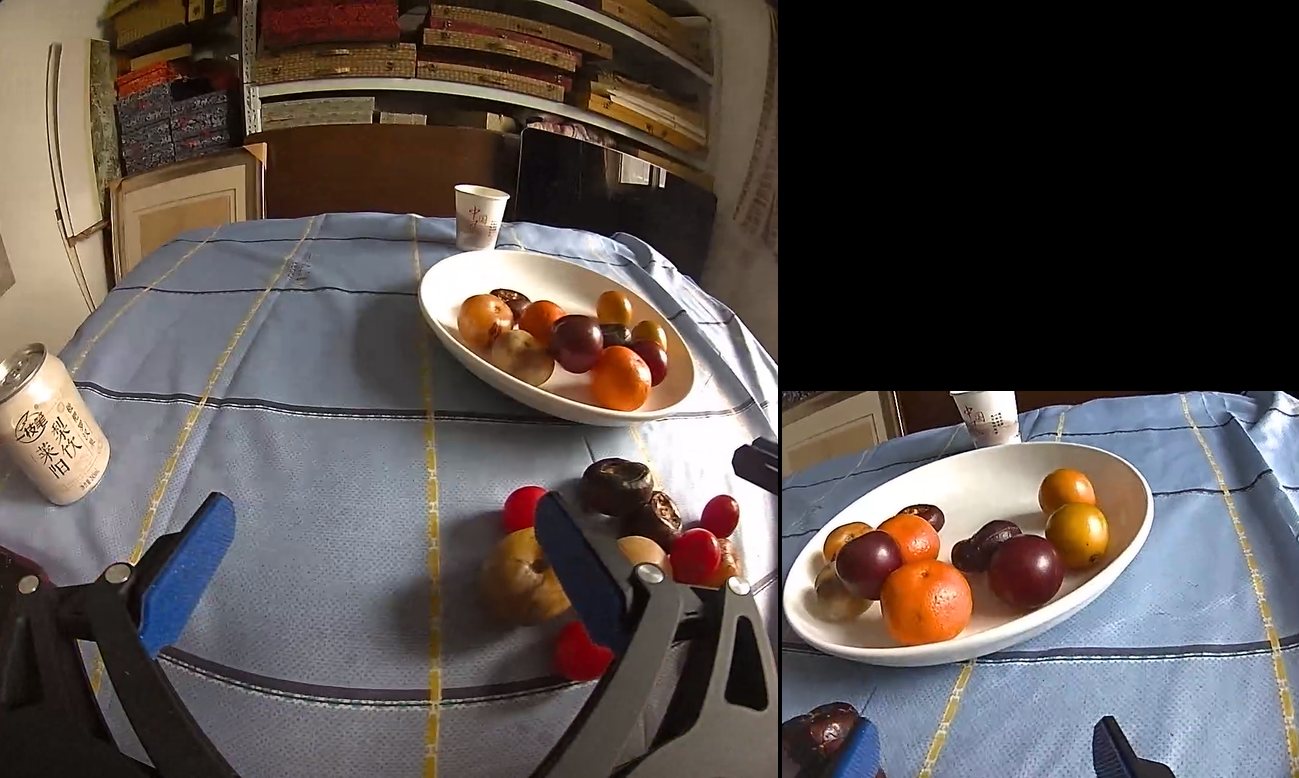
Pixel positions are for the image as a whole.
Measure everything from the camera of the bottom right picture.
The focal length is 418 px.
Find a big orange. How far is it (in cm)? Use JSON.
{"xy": [926, 601], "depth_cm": 19.8}
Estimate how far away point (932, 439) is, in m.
0.556
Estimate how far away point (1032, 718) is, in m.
0.184
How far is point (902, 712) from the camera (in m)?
0.206
